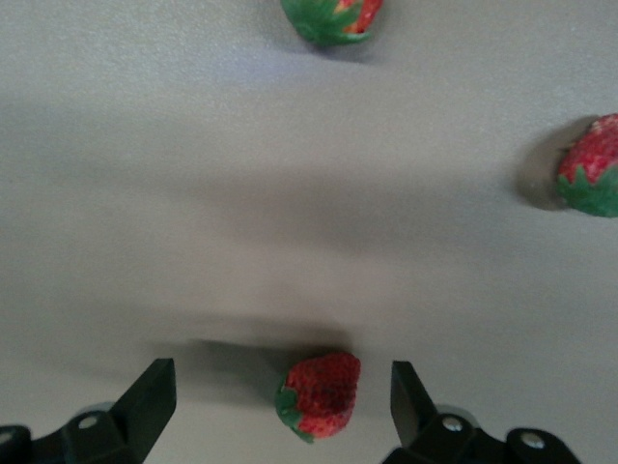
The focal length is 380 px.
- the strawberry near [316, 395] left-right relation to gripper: Right
